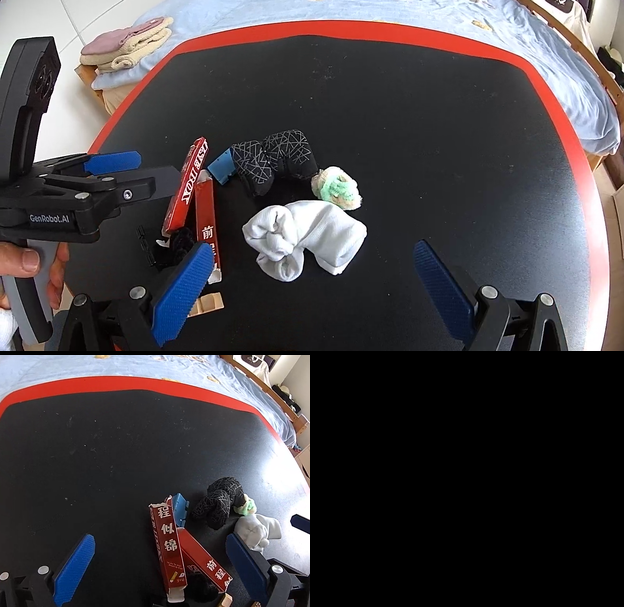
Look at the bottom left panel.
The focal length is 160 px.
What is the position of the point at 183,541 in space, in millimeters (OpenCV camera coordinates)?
(26, 55, 142)

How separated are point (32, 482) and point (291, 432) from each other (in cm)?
101.7

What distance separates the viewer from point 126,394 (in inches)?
10.71

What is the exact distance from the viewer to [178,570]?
120mm

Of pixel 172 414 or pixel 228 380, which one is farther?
pixel 228 380

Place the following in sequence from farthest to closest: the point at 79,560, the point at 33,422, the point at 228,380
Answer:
the point at 228,380
the point at 33,422
the point at 79,560

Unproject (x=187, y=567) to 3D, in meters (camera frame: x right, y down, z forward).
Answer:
(0.031, 0.082, 0.138)

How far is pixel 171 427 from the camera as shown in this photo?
0.809 feet

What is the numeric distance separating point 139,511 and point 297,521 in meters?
0.205

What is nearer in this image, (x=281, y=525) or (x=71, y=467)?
(x=71, y=467)

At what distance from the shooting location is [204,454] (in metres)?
0.232

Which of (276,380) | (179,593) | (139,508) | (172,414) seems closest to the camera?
(179,593)

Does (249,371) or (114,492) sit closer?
(114,492)

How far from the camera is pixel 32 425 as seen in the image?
187 millimetres

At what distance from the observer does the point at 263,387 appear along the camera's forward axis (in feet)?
2.604

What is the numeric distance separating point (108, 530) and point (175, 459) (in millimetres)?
123

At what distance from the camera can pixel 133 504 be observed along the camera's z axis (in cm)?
16.6

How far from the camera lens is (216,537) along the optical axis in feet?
0.549

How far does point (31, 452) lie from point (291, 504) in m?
0.439

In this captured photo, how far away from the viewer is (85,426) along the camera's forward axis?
8.14 inches

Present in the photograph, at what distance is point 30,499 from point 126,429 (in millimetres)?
153

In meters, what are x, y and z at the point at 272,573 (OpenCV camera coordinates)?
(0.058, 0.045, 0.056)

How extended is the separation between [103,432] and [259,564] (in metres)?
0.220
